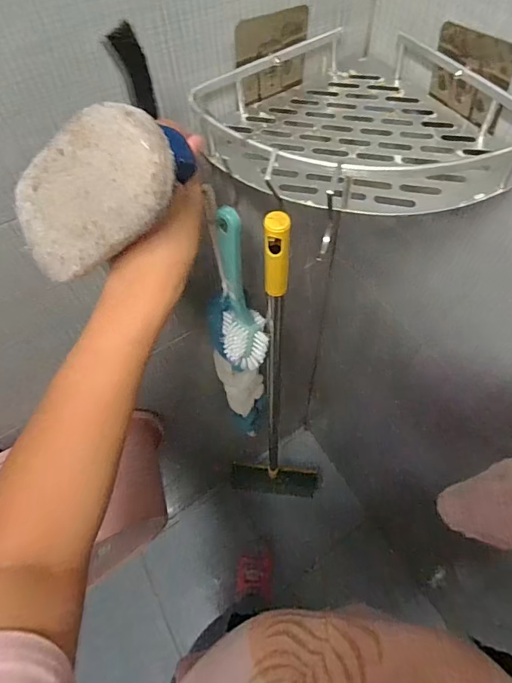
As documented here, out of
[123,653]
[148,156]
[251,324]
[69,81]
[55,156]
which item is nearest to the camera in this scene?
[148,156]

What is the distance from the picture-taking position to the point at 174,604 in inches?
52.09

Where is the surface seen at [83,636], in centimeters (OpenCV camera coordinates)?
(-40.2, 66.7, 124.5)

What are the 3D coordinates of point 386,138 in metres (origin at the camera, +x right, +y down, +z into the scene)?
(0.111, -0.175, 0.345)

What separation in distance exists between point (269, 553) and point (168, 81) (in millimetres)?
1276

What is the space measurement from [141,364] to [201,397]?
3.505 feet

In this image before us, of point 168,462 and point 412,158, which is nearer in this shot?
point 412,158

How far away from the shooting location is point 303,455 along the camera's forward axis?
1441 millimetres

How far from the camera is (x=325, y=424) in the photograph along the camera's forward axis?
147.1 cm

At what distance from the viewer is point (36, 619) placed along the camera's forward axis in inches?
12.12

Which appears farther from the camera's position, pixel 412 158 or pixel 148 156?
pixel 412 158

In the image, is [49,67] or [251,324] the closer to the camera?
[49,67]

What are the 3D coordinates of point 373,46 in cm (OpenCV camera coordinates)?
(11.7, -29.5, 38.7)

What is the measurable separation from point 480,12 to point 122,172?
11.47 inches

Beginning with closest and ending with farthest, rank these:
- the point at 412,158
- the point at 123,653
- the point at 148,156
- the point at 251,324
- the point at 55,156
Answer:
the point at 148,156
the point at 55,156
the point at 412,158
the point at 251,324
the point at 123,653

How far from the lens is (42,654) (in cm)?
27.7

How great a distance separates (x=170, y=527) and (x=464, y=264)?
3.768ft

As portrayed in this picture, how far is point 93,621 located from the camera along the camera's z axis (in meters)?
1.268

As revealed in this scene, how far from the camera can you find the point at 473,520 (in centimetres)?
30.9

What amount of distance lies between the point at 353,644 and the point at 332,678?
0.98 inches

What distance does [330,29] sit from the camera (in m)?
0.354

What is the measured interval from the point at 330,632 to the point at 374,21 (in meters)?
0.490

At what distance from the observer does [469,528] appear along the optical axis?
0.314 m
